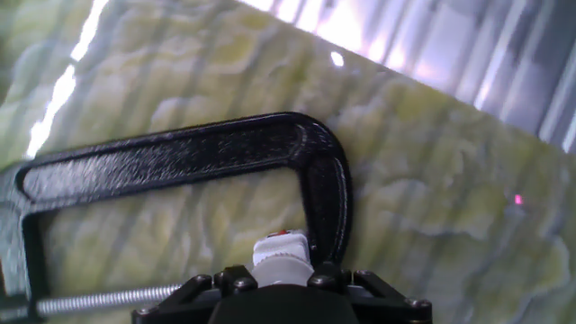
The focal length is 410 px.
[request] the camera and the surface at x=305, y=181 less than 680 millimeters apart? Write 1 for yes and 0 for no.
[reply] 1
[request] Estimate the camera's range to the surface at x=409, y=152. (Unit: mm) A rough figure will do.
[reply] 333 millimeters
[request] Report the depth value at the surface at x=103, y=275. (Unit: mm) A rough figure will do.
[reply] 338 millimeters
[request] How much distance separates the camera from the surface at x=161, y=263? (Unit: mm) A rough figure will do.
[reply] 337 millimeters
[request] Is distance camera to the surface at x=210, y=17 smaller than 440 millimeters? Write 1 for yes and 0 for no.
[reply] 1
